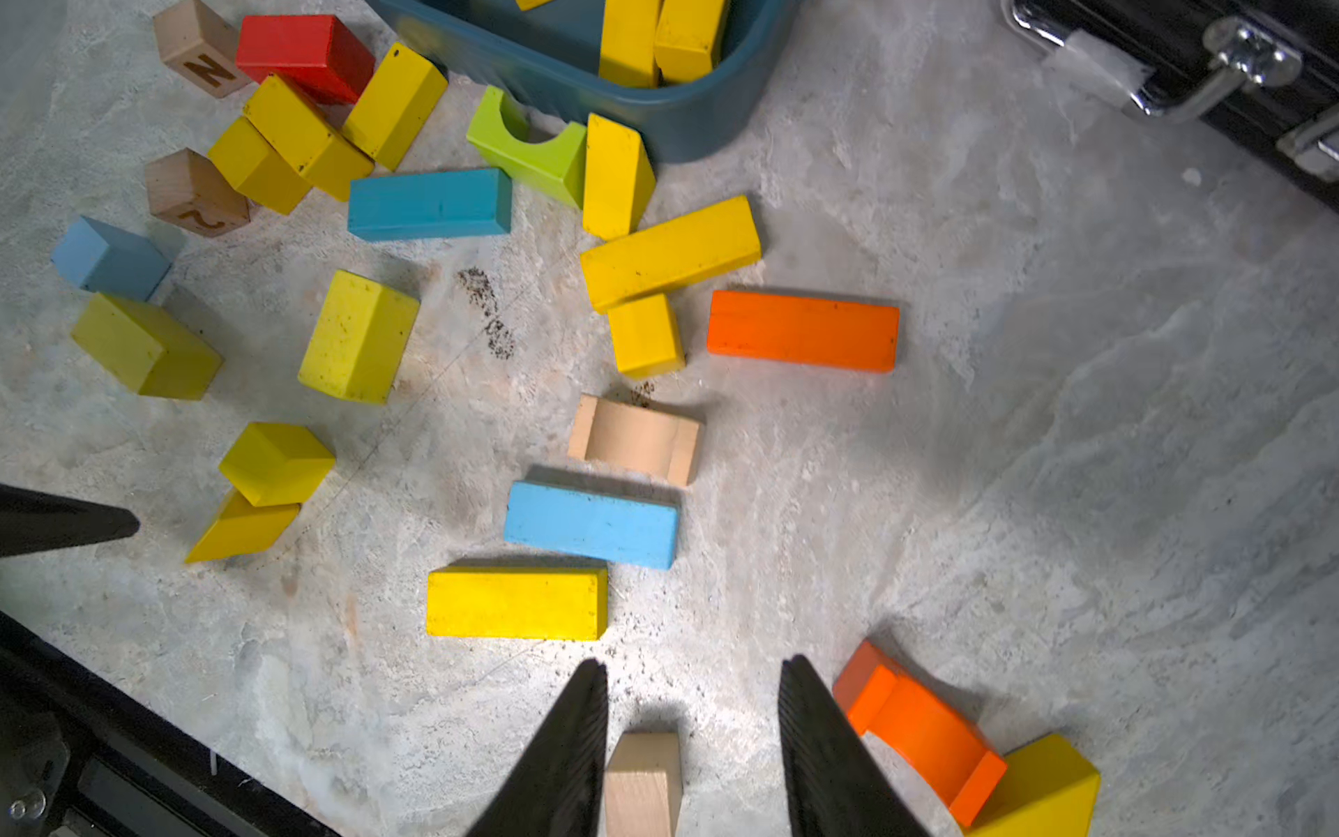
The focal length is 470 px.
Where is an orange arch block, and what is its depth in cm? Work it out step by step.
Location: (890, 707)
Opposite edges: (899, 753), (943, 702)
Size in the image = sqrt((943 - 899)**2 + (753 - 702)**2) = 67 px
Physical size ~ 2.8 cm
Distance = focal length * physical size / size in the image = 470 * 2.8 / 67 = 19.6 cm
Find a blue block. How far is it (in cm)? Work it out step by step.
Location: (569, 521)
Opposite edges: (507, 511), (676, 539)
Size in the image = sqrt((676 - 507)**2 + (539 - 511)**2) = 171 px
Physical size ~ 8.6 cm
Distance = focal length * physical size / size in the image = 470 * 8.6 / 171 = 23.6 cm
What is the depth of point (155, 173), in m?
0.262
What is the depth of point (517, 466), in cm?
25.4
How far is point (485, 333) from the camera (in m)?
0.261
